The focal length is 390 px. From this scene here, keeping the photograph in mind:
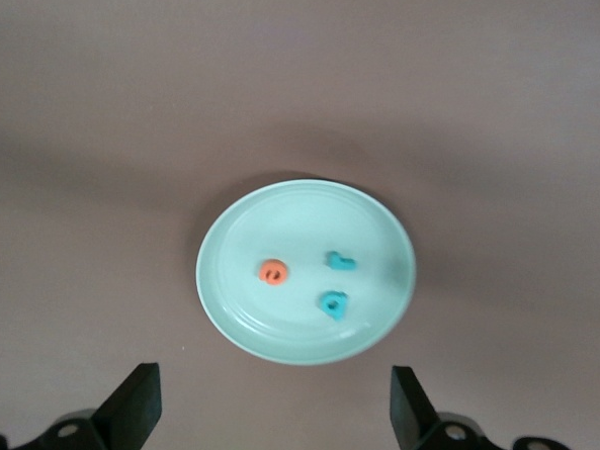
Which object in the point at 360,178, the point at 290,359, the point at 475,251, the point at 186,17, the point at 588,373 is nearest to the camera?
the point at 186,17

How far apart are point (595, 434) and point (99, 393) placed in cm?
61.7

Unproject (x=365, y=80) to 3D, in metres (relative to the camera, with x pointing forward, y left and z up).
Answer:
(0.310, -0.052, 0.114)

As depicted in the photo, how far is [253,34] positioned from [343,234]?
181 millimetres

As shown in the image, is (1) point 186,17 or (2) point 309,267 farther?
(2) point 309,267

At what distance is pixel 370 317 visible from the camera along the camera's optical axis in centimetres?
39.3

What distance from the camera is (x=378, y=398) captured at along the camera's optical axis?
458mm

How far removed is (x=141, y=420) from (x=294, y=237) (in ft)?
0.797

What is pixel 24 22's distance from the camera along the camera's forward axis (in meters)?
0.293

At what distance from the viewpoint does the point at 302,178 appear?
0.343 metres

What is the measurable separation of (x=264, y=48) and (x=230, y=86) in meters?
0.040

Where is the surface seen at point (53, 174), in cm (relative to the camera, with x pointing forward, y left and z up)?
(34.2, 21.5, 4.4)

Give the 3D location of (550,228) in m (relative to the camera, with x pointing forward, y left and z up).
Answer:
(0.365, -0.238, -0.003)

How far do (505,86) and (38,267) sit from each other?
45.2cm

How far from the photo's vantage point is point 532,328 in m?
0.415

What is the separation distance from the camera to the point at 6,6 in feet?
0.947

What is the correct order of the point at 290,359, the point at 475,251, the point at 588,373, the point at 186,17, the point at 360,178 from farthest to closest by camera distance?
the point at 588,373, the point at 290,359, the point at 475,251, the point at 360,178, the point at 186,17

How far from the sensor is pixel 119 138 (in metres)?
0.329

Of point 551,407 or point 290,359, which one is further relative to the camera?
point 551,407

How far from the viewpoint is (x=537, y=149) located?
1.093 feet

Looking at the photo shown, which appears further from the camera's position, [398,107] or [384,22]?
[398,107]

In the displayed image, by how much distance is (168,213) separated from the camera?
0.358 m

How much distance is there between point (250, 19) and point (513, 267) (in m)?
0.329
